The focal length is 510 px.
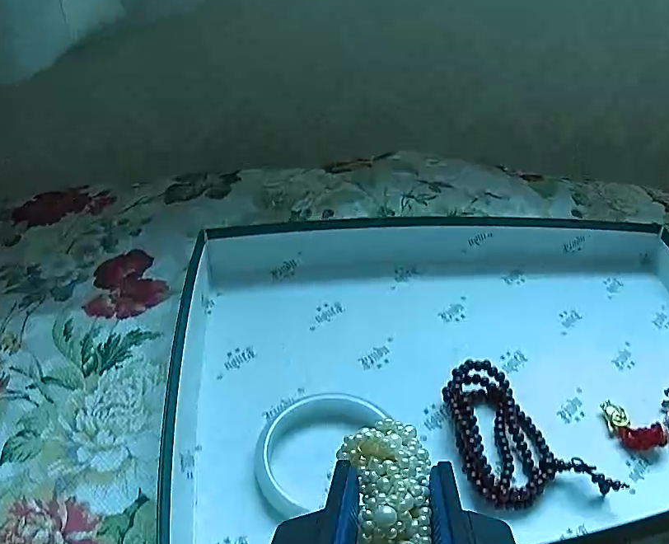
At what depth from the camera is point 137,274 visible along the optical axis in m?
0.36

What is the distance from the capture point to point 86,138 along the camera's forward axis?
0.46 metres

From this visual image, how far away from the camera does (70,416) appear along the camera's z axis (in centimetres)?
23.8

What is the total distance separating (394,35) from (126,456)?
42.9 centimetres

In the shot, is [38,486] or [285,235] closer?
[38,486]

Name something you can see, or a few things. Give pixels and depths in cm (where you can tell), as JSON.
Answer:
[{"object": "cream pearl bracelet", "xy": [390, 520]}, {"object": "green-rimmed white tray", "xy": [174, 414], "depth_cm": 20.6}]

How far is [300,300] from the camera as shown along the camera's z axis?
30.4cm

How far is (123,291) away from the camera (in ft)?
1.10

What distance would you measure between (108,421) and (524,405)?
8.54 inches

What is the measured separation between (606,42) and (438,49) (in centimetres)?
19.3

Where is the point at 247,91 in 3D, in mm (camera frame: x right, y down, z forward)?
(-88, -179, 478)

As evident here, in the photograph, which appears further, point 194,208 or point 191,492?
point 194,208

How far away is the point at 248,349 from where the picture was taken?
0.898ft

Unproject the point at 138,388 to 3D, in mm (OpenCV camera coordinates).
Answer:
(-107, 59, 254)

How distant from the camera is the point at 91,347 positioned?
0.912ft

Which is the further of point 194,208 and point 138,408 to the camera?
point 194,208

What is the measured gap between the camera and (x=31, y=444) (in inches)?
8.80

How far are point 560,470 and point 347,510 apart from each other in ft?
0.51
